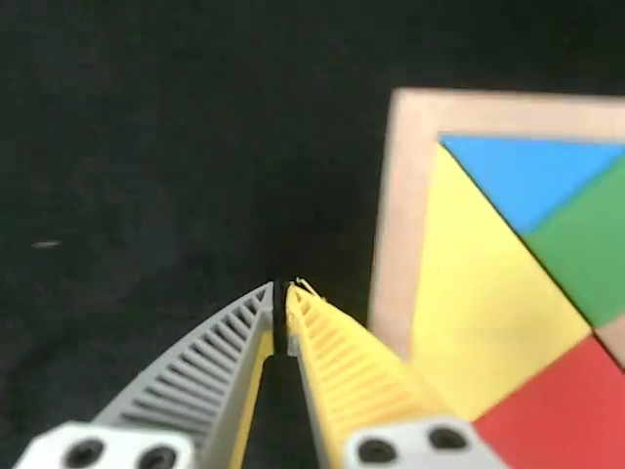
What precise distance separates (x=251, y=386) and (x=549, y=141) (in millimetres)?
98

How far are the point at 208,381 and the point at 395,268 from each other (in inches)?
2.28

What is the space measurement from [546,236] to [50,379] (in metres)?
0.14

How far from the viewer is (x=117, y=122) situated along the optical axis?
0.371ft

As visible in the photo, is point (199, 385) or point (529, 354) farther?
point (529, 354)

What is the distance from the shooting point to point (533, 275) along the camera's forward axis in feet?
0.41

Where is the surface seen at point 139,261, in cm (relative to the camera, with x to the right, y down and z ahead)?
(-4.4, 0.9, 12.0)

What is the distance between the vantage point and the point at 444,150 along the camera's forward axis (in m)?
0.12

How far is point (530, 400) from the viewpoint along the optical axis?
130mm

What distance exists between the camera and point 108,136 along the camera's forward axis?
11.4 centimetres

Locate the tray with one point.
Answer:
(395,195)

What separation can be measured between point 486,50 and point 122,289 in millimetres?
114

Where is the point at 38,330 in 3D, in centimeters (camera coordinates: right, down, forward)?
(-7.2, 2.8, 12.3)

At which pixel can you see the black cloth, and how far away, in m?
(147, 147), 0.114 m

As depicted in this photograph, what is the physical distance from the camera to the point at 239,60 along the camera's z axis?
4.38 inches

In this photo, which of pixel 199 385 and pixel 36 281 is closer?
pixel 199 385

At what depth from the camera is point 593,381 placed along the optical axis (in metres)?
0.13

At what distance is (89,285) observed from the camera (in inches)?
4.75
